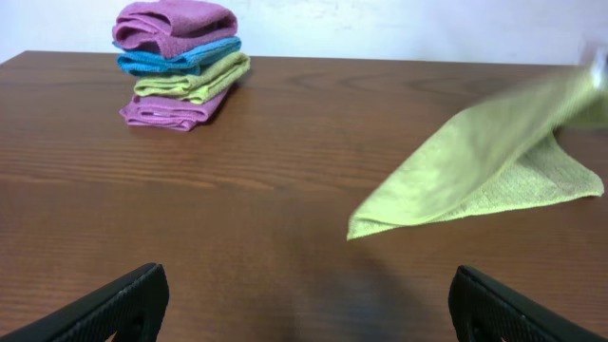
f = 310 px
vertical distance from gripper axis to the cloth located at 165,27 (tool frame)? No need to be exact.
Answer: 66 millimeters up
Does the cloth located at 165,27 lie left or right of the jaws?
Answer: left
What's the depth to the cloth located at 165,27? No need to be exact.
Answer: 363 millimeters
